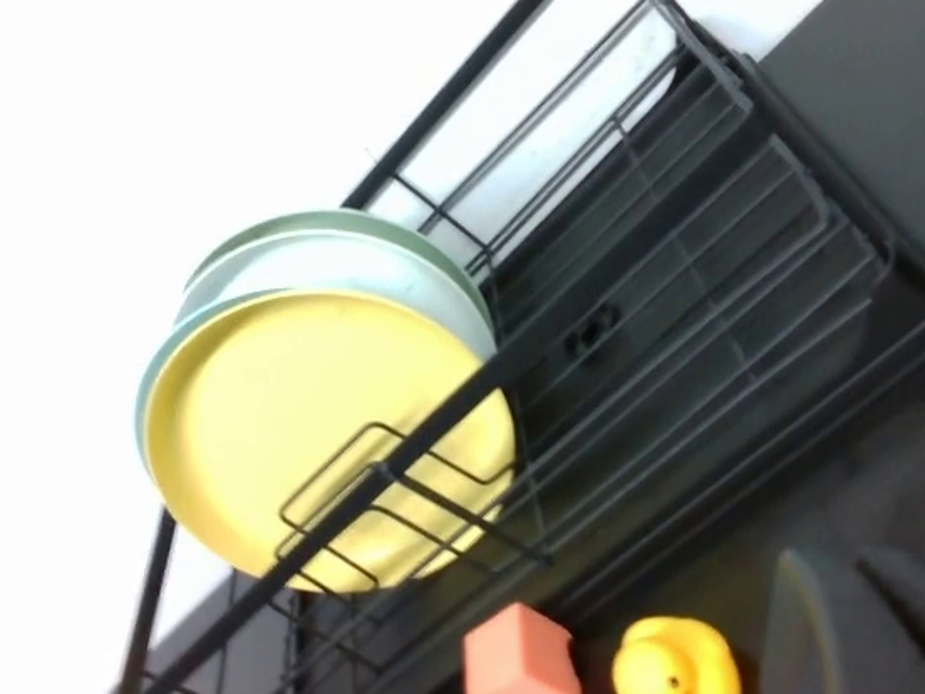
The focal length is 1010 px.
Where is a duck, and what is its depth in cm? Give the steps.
Position in the image: (676, 681)
Edge pixels: (612, 673), (738, 673)
Size in pixels = 738 - 612 = 126 px
Actual size: about 4.8 cm
Depth = focal length * actual size / size in pixels = 1010 * 4.8 / 126 = 38.5 cm
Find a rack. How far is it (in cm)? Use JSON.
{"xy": [702, 295], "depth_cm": 54.4}
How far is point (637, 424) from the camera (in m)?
0.533
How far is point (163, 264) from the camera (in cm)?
71.9
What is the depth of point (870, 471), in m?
0.414
